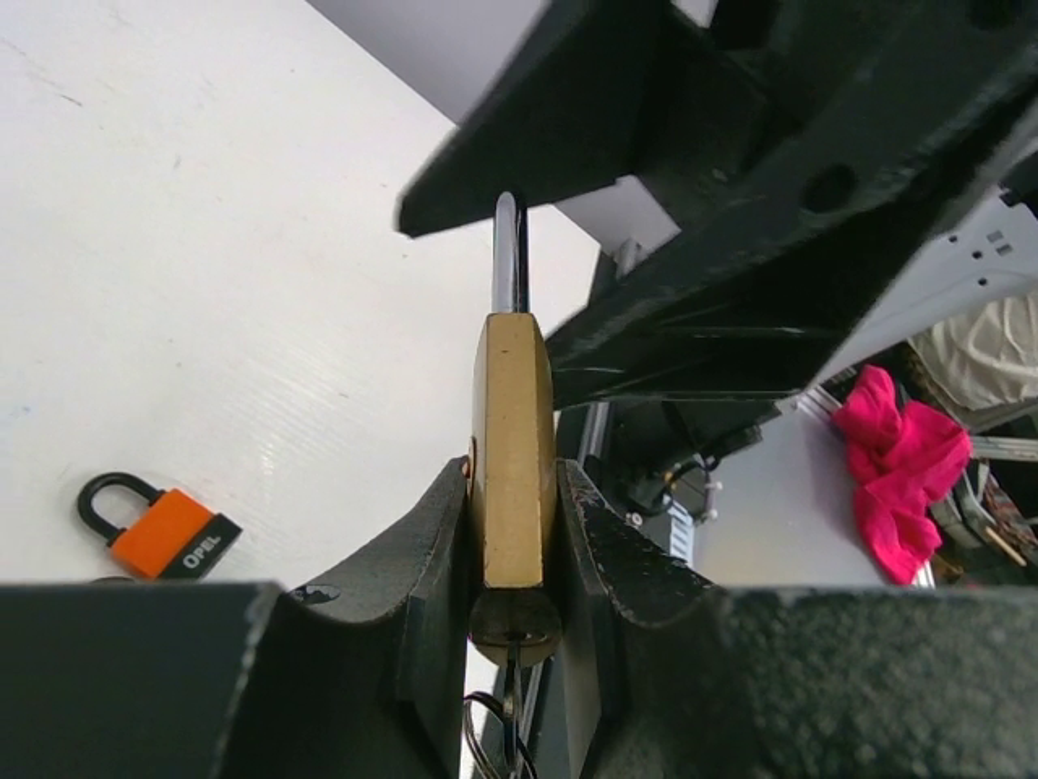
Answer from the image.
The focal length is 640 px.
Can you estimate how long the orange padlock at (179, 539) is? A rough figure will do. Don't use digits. Seven centimetres
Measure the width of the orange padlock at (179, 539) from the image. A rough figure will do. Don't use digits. Four centimetres
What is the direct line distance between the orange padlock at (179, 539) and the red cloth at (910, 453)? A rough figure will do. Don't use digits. Eighty-four centimetres
